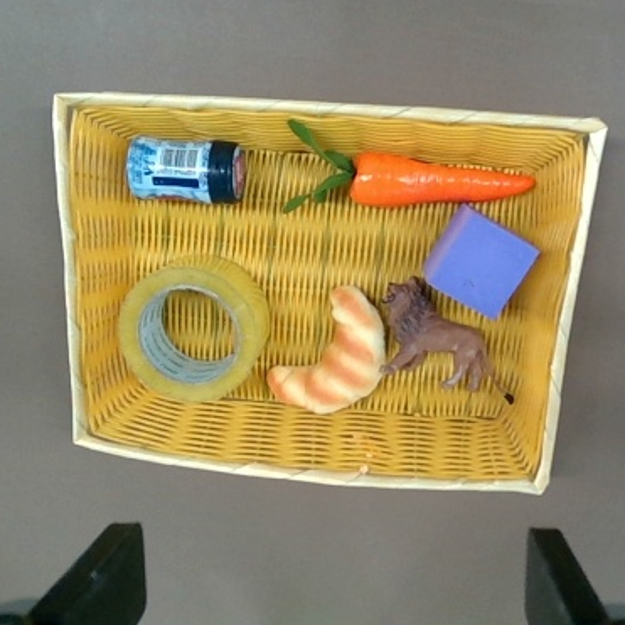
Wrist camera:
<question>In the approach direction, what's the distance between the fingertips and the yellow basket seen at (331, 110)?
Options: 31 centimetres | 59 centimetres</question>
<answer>31 centimetres</answer>
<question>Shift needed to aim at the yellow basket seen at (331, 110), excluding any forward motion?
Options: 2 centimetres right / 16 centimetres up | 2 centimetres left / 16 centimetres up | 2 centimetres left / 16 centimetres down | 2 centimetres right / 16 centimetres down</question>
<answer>2 centimetres left / 16 centimetres up</answer>
